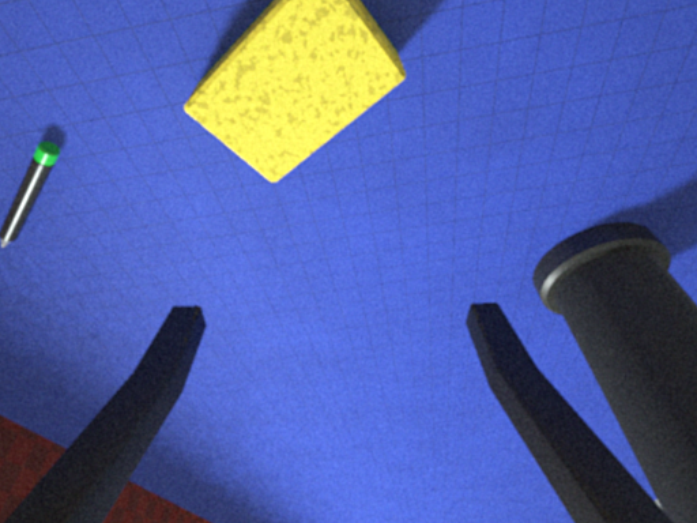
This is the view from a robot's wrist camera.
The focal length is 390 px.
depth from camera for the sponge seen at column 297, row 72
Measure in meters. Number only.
0.162

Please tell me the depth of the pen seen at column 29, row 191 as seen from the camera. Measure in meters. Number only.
0.222

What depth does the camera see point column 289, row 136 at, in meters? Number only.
0.184

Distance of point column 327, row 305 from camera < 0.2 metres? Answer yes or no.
no

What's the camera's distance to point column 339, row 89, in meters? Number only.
0.168

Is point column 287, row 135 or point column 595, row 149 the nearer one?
point column 287, row 135

